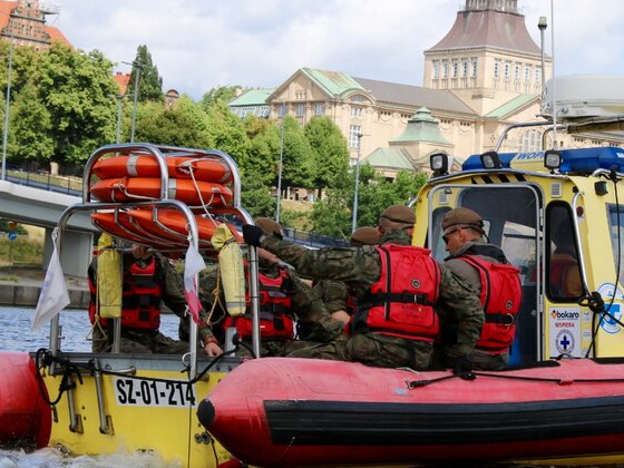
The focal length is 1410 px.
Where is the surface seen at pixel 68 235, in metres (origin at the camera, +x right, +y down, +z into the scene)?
(-10.17, 0.07, 59.39)

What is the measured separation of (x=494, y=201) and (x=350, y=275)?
2717 mm

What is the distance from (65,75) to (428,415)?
217 ft

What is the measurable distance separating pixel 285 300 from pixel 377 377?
5.85ft

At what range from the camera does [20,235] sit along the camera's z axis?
71128 millimetres

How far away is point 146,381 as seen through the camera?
9.73 metres

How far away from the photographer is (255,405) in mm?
8789

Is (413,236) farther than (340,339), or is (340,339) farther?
(413,236)

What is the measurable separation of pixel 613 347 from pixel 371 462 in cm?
255

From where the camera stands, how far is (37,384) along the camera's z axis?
10792 millimetres

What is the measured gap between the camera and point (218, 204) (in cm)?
1014

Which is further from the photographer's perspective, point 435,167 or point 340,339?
point 435,167

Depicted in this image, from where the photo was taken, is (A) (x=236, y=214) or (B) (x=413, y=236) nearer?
(A) (x=236, y=214)

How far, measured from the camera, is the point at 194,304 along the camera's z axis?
9.29 metres

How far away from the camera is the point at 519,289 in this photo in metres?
10.1

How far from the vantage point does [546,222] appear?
11.2 meters

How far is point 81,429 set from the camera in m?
10.2

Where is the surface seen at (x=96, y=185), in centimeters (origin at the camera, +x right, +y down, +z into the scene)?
(-154, -35, 1016)

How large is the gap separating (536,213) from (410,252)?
2.16m

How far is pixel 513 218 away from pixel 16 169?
186 ft

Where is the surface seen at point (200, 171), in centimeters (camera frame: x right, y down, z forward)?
(-79, -45, 1000)
